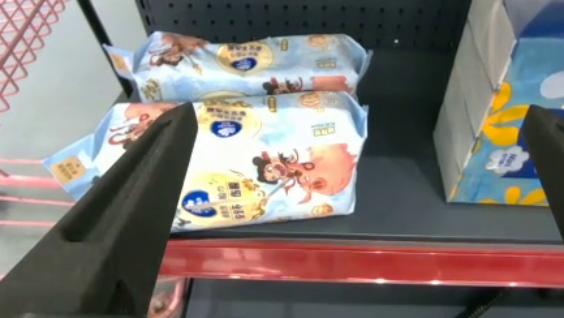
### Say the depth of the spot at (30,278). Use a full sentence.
The spot at (30,278) appears at a camera distance of 7.6 cm.

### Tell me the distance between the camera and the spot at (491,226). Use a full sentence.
The estimated depth of the spot at (491,226) from the camera is 40.3 cm.

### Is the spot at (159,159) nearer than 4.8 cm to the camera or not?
No

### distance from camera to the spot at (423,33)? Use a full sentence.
The spot at (423,33) sits 54.4 cm from the camera.

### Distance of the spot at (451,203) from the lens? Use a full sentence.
Seen from the camera, the spot at (451,203) lies at a depth of 42.1 cm.

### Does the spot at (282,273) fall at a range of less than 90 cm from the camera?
Yes

